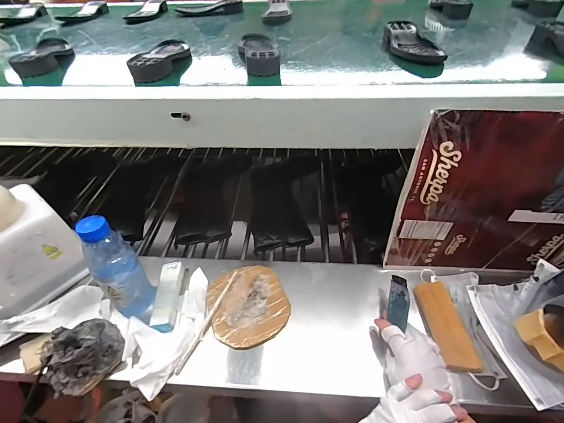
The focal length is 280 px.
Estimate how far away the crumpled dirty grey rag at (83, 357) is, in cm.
44.1
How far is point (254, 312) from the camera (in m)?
0.523
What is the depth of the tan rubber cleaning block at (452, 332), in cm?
48.7
